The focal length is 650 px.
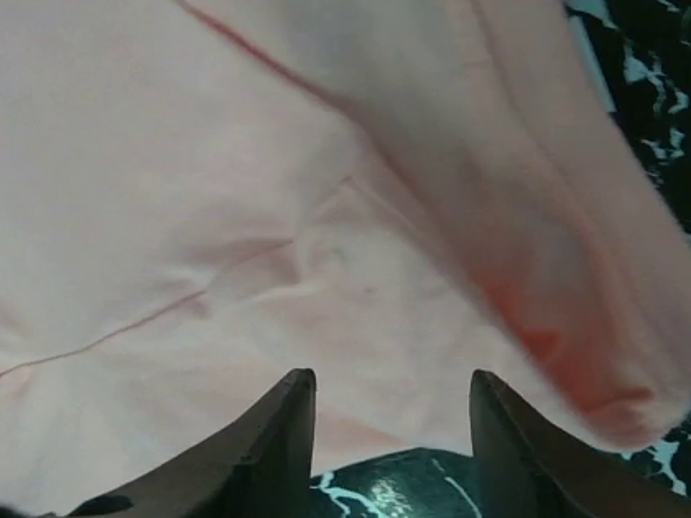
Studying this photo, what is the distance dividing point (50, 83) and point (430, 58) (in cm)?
12.4

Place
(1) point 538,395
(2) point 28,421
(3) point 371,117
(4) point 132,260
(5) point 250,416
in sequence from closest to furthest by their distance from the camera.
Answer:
(5) point 250,416 → (1) point 538,395 → (3) point 371,117 → (4) point 132,260 → (2) point 28,421

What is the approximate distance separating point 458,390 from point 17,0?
176 mm

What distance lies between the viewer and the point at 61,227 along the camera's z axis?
240 millimetres

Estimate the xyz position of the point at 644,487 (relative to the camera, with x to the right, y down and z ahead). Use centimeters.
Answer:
(3.8, 2.9, 7.8)

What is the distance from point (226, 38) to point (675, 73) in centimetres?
12.0

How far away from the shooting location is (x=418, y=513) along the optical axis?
255 mm

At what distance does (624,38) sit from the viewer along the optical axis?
0.156m

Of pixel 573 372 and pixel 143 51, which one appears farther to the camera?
pixel 143 51

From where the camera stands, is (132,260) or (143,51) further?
(132,260)

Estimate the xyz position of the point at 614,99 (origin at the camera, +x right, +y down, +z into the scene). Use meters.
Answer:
(0.069, -0.041, 0.162)

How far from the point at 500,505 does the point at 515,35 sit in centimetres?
11.4

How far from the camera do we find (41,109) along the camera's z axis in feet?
0.724

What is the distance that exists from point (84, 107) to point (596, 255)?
6.43 inches

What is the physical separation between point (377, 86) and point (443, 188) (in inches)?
1.29

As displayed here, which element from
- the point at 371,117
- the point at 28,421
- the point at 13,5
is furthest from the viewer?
the point at 28,421

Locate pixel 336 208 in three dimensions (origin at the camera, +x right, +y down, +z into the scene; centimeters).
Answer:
(-0.2, -1.5, 19.7)

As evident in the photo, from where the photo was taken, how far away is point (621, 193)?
163mm

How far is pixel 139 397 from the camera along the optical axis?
10.56 inches

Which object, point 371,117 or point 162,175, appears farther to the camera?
point 162,175

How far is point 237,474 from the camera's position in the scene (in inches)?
3.42

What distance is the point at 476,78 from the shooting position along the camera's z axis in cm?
16.7

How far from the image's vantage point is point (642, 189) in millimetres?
163
